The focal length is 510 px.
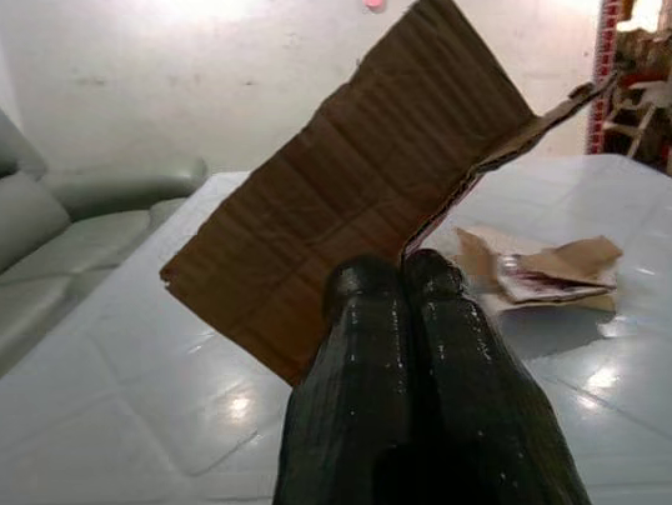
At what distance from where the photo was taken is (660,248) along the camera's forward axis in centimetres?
51.6

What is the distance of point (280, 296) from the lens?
14.2cm

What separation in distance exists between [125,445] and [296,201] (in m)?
0.232

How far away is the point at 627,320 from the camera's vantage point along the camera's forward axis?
1.285 feet

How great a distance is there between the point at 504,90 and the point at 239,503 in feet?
0.747

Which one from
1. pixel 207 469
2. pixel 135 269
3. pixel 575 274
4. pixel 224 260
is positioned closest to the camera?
pixel 224 260

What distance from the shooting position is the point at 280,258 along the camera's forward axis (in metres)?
0.141

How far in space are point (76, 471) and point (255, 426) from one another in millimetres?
97

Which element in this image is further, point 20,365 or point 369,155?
point 20,365

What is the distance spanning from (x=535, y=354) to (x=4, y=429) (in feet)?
1.148

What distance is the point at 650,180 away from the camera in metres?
0.785

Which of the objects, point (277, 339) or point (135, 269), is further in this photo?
point (135, 269)

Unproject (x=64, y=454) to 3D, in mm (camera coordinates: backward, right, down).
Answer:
(-300, -155, 115)

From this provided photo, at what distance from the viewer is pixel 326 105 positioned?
0.140m

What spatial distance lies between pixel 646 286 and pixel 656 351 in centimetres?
10.9

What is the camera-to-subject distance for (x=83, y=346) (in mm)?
413

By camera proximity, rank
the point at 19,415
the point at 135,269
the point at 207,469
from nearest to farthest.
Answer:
the point at 207,469
the point at 19,415
the point at 135,269

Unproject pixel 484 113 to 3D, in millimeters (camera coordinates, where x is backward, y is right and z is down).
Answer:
(-139, 42, -39)

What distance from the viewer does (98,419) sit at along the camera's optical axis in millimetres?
326

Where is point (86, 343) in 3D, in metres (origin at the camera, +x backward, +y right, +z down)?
(-0.417, -0.200, 0.072)

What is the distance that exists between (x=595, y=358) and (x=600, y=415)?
6.4 centimetres

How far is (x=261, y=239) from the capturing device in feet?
0.460

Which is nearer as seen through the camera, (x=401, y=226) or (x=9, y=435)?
(x=401, y=226)
